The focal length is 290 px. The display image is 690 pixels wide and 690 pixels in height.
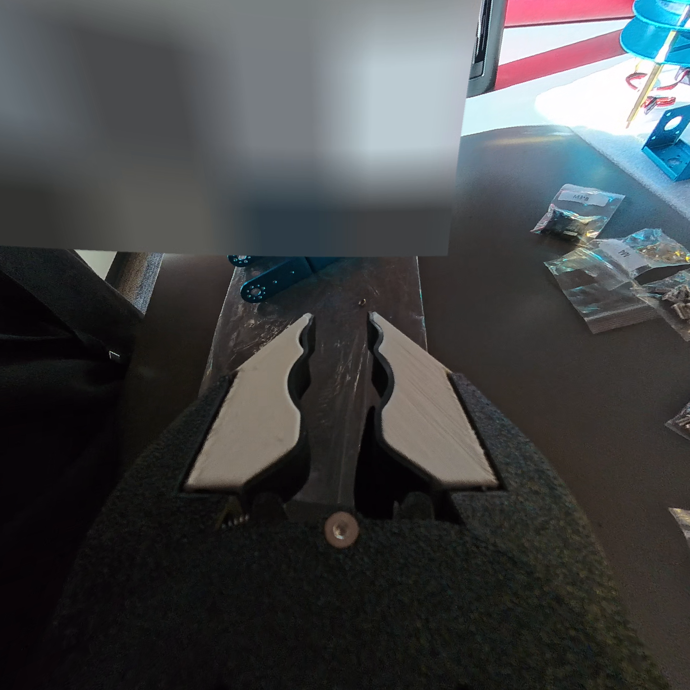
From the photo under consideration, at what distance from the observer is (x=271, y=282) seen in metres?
0.25

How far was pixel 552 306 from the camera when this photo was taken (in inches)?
7.44

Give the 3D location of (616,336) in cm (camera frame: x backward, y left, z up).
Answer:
(-17.0, -15.9, 0.5)

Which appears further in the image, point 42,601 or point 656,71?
point 656,71

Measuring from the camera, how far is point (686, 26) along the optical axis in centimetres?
18.6

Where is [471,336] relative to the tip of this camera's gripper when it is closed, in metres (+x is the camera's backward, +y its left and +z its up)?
(-0.041, -0.086, -0.009)

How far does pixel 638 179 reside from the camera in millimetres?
217

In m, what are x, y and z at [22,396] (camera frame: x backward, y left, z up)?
(-0.180, 0.200, -0.032)

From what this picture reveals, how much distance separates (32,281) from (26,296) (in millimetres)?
15

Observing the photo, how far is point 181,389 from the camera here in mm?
236

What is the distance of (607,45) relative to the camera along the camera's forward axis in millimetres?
306

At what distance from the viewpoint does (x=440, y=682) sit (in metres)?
0.04

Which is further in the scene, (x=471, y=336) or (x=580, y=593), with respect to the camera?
(x=471, y=336)

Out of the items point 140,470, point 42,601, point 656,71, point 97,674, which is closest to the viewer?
point 97,674

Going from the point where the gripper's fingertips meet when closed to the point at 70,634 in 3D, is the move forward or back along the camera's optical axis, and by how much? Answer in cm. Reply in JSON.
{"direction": "back", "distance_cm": 10.9}

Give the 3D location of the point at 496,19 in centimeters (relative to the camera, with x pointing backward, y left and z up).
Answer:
(-27.7, -14.5, 31.2)

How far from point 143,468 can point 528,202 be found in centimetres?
29.5

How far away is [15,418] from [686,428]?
36.7cm

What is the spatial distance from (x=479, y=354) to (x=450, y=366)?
20 millimetres

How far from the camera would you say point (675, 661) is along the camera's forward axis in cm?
11.0

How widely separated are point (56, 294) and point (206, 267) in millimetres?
121

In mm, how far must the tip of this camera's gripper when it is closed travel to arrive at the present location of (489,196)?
195

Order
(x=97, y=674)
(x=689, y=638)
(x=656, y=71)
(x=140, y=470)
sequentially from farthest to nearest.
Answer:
(x=656, y=71) → (x=689, y=638) → (x=140, y=470) → (x=97, y=674)

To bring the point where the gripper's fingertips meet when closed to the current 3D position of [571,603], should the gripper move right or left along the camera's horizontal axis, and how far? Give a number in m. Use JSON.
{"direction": "right", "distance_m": 0.037}

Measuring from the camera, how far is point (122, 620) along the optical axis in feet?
0.14

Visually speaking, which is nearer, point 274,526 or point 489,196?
point 274,526

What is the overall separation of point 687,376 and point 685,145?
188 millimetres
